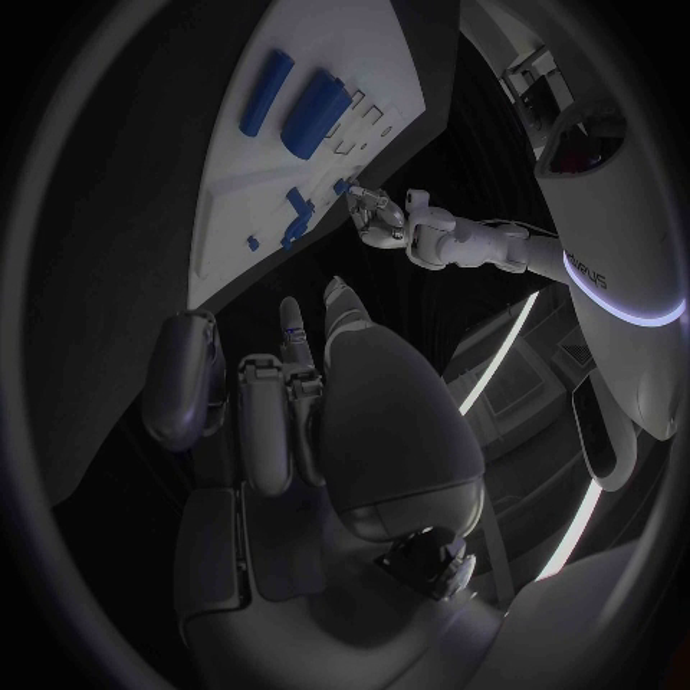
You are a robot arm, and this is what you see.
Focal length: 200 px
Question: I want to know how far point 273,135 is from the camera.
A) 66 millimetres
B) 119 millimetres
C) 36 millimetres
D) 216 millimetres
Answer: B

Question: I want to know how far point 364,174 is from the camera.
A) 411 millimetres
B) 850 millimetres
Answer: A

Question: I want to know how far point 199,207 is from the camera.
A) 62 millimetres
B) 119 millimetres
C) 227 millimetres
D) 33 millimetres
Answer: B

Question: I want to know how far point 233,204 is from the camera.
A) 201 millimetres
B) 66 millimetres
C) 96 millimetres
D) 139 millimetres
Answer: D

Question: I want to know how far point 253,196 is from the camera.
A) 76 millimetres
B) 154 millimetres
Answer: B

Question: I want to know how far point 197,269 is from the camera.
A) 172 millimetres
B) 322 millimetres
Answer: A

